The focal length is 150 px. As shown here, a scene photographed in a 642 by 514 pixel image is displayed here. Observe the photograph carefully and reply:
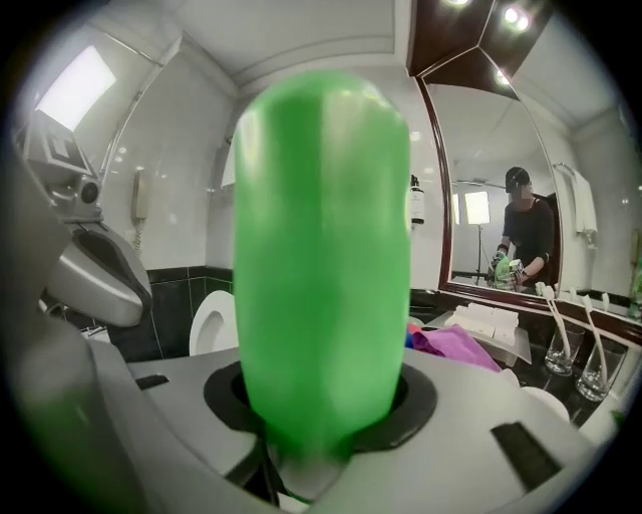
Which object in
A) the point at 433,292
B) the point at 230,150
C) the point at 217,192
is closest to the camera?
the point at 433,292

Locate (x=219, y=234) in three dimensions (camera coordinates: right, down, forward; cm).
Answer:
(-56.5, -13.9, 72.5)

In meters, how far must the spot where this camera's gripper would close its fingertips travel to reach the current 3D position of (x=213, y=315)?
0.540

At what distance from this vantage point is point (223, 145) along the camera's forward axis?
0.718 meters

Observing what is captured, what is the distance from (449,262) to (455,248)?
0.053 m

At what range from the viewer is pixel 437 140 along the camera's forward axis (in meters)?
0.419

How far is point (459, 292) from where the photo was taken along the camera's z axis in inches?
15.61

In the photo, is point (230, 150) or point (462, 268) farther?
point (230, 150)

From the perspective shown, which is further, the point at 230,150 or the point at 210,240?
the point at 210,240

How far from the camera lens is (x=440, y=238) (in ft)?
1.483

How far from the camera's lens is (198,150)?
0.597m

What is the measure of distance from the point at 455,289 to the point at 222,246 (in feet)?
3.459

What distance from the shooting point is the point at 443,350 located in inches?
7.62

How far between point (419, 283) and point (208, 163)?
1.243 m

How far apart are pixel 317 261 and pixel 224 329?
609 millimetres

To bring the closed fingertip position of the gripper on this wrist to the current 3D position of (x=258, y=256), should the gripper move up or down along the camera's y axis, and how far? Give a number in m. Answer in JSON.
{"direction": "up", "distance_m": 0.054}

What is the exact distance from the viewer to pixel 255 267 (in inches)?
1.83

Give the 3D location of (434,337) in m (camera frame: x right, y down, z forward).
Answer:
(0.213, 0.148, 0.228)

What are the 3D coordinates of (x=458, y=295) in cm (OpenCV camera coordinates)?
(45.4, 11.9, 39.4)

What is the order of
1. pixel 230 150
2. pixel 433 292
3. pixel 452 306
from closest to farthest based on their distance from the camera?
pixel 452 306 → pixel 433 292 → pixel 230 150

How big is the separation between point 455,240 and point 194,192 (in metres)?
1.231

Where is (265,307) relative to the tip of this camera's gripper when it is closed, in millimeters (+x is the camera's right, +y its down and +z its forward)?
(-11, -38, -61)

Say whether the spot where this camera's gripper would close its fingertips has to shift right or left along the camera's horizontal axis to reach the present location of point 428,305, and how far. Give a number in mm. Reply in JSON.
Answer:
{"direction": "right", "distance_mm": 393}

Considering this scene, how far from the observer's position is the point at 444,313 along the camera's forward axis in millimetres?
401

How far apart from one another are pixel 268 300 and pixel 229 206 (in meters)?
0.862

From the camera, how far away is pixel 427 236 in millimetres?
466
